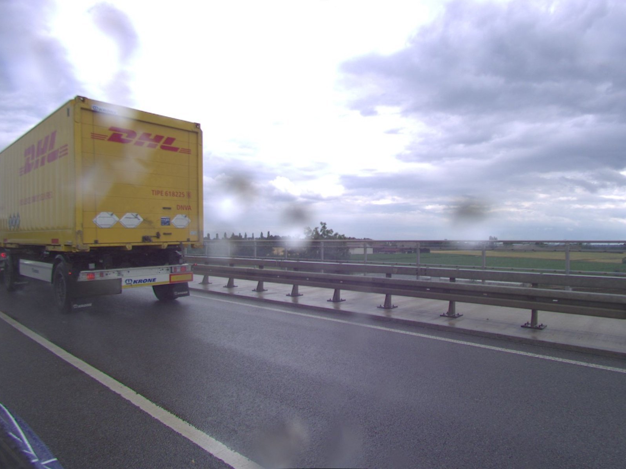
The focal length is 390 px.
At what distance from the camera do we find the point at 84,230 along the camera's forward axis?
22.2 feet

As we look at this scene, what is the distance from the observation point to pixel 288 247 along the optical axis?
566 inches

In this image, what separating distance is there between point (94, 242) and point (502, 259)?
28.1ft

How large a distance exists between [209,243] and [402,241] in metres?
6.11

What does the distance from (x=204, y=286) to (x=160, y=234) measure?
4.23 ft

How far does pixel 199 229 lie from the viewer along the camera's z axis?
6684mm

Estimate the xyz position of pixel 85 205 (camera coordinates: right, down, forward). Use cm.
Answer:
(-380, -47, 669)

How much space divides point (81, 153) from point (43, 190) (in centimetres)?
250

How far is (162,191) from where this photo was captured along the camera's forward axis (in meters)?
6.19

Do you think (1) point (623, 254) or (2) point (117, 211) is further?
(1) point (623, 254)

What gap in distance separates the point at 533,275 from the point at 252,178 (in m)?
5.13

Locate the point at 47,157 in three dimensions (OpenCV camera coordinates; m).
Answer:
(-5.50, -1.55, 8.29)

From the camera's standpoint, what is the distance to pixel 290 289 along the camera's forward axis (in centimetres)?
1061

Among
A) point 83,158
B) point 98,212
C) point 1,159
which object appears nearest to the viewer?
point 98,212

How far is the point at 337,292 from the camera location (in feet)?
28.0

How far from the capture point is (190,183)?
656 cm

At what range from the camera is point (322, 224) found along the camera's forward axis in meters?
52.2

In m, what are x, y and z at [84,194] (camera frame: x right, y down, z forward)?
(-3.87, -0.67, 6.75)

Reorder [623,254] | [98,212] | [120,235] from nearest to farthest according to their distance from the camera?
[120,235] < [98,212] < [623,254]

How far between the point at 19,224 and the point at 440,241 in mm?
10765

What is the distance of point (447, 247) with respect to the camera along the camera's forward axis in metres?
10.2

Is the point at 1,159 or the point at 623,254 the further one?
the point at 1,159

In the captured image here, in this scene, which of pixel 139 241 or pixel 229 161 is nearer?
pixel 139 241
